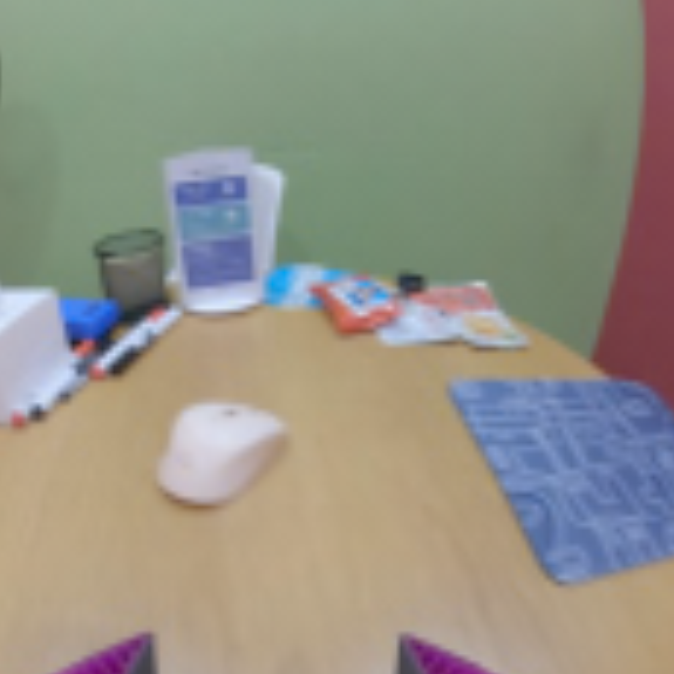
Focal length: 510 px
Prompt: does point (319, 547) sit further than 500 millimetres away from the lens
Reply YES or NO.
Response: NO

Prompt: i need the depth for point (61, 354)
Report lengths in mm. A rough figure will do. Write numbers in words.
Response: four hundred eighty-four millimetres

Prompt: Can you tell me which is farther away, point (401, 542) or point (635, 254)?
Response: point (635, 254)

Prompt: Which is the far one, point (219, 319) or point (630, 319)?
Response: point (630, 319)

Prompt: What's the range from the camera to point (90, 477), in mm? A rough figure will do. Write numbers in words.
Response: three hundred sixty-four millimetres

